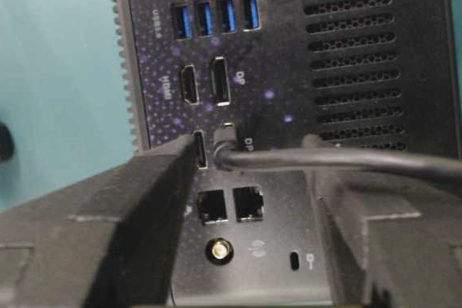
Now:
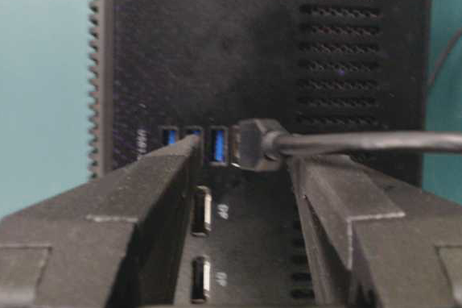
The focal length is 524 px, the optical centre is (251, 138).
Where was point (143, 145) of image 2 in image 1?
[158, 23]
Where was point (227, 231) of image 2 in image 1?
[247, 97]
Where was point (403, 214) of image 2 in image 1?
on the gripper
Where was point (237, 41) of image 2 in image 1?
out of view
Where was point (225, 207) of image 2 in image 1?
[242, 73]
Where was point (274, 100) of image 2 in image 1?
out of view
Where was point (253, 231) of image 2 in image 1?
[272, 94]
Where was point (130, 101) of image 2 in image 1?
out of view
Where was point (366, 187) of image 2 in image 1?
on the gripper
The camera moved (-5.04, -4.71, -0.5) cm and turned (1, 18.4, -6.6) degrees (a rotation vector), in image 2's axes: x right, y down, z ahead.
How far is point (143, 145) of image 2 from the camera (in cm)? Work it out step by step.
Same point in image 1: (158, 23)
Lens distortion: small
Without the rotation = (158, 23) rotated by (-1, -18.4, 6.6) degrees = (-16, -1)
Parallax in x = -16 − 143 = -159 px
Pixels from centre = -16 − 251 = -267 px
Depth = (focal length × move right − pixels from centre × move ahead) / parallax = (524 × (-5.04) − (-267) × (-0.5)) / (-159) = (-2640.96 − 133.5) / (-159) = -2774.46 / (-159) = 17.4 cm
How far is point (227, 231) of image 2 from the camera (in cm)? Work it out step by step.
Same point in image 1: (247, 97)
Lens distortion: small
Without the rotation = (247, 97) rotated by (-1, -18.4, 6.6) degrees = (77, 94)
Parallax in x = 77 − 227 = -150 px
Pixels from centre = 77 − 251 = -174 px
Depth = (focal length × move right − pixels from centre × move ahead) / parallax = (524 × (-5.04) − (-174) × (-0.5)) / (-150) = (-2640.96 − 87) / (-150) = -2727.96 / (-150) = 18.2 cm
